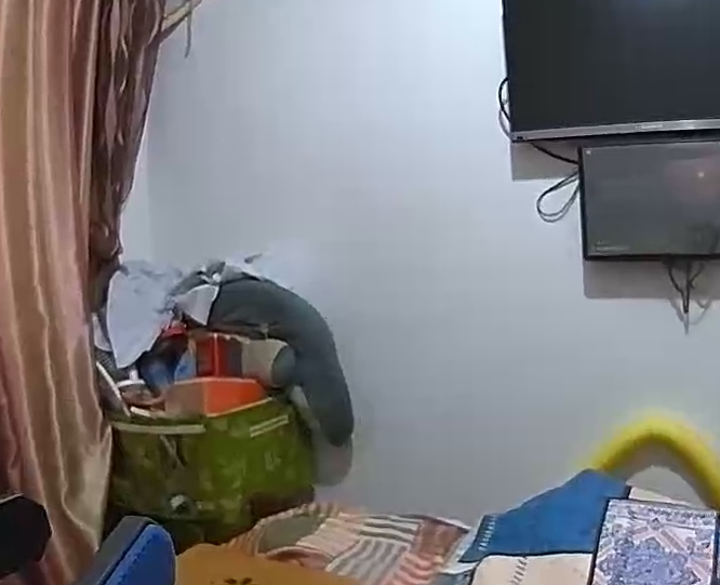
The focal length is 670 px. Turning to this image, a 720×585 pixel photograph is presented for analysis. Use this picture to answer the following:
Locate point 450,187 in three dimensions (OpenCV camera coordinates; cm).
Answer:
(24.4, -29.0, 182.0)

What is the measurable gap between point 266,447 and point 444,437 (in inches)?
19.81

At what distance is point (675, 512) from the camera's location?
0.866m

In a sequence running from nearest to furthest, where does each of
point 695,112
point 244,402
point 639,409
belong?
point 695,112 → point 639,409 → point 244,402

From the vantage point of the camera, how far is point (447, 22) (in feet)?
5.915

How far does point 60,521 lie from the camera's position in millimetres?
1644

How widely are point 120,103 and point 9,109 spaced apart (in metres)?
0.486

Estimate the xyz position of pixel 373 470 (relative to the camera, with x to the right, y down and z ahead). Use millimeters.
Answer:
(35, 535, 1969)

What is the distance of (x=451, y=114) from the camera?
1.811 meters

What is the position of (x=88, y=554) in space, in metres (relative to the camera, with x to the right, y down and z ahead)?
(-0.775, 0.701, 1.649)

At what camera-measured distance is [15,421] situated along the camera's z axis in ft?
5.336

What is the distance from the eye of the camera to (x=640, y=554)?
0.792 m

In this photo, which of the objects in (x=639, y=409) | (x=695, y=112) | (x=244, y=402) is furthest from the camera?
(x=244, y=402)

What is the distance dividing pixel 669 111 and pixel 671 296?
18.22 inches

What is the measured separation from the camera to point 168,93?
2339mm

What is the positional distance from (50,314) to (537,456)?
4.695 feet

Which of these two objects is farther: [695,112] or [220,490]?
[220,490]

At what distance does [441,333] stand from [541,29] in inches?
34.29

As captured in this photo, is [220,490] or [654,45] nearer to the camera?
[654,45]

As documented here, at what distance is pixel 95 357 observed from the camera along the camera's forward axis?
1914 millimetres

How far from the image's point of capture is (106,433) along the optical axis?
1830mm

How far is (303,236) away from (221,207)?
1.162 feet

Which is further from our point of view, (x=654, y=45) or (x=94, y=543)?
(x=94, y=543)
